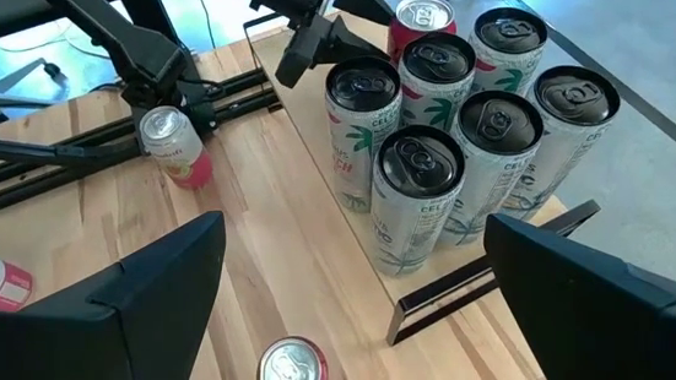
Reading the photo row by row from the bottom, which of the tall silver printed beverage can @ column 362, row 80 or the red can @ column 425, row 12 would you reach first?

the tall silver printed beverage can

If this photo were rotated 90 degrees counterclockwise, would the black-topped silver can @ column 509, row 34 end up below or above the tall silver printed beverage can @ column 362, row 80?

above

Which way does the black-topped silver can @ column 509, row 34 slide in the picture if it's pulled toward the tall silver printed beverage can @ column 362, row 80, right or left?

left

Which of the tall silver printed beverage can @ column 362, row 80 or the red can @ column 425, row 12 leaves more empty space between itself and the top of the image?

the tall silver printed beverage can

